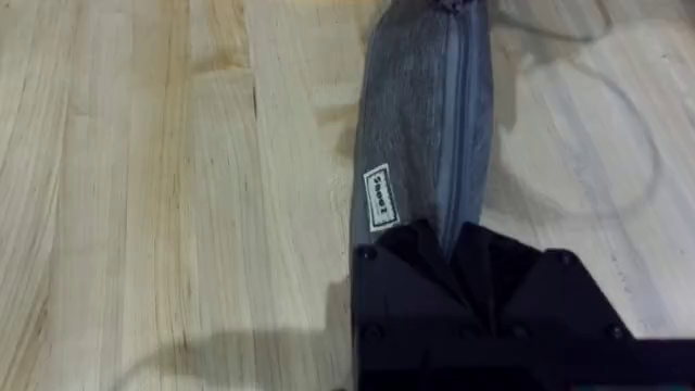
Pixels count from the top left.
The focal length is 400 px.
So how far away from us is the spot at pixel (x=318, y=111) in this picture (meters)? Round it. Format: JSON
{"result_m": 0.30}

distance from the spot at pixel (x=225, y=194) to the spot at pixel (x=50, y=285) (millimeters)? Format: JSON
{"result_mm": 119}

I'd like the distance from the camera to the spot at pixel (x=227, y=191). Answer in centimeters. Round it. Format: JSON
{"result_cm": 27}

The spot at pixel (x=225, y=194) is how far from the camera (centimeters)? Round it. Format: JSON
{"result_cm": 27}

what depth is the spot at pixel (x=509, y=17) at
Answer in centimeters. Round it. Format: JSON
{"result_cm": 35}

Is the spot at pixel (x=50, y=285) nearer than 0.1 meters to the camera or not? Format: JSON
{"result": false}

